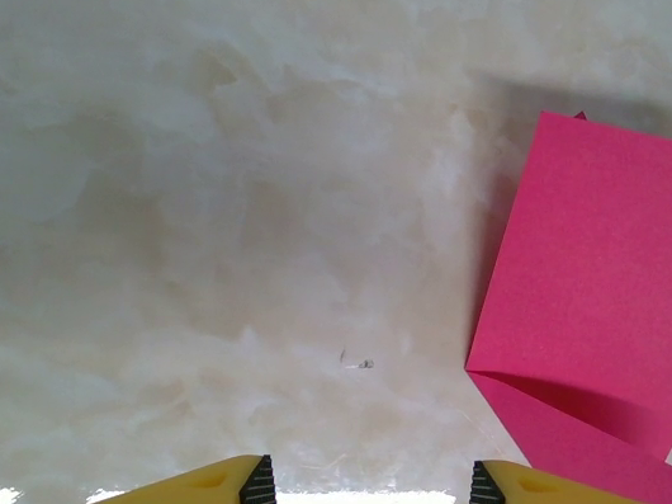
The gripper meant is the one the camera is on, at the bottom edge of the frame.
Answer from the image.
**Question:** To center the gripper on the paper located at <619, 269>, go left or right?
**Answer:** Right.

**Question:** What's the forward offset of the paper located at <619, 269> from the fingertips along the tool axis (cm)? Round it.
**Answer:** Around 10 centimeters.

